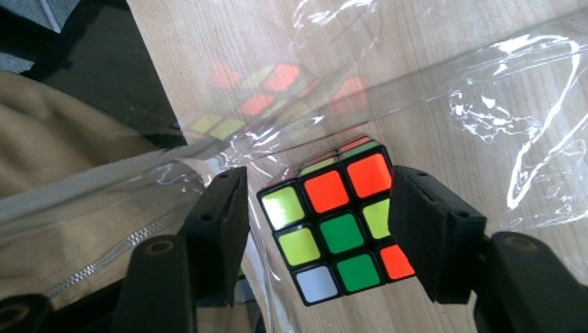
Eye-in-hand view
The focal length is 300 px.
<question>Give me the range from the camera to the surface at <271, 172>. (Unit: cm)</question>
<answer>18.5</answer>
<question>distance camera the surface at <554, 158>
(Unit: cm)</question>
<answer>15.8</answer>
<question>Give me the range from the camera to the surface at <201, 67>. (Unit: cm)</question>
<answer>17.8</answer>
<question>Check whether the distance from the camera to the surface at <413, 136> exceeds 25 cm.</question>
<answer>No</answer>
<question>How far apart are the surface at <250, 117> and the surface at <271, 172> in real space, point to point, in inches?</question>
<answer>1.4</answer>
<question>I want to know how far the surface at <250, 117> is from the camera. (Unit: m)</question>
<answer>0.179</answer>
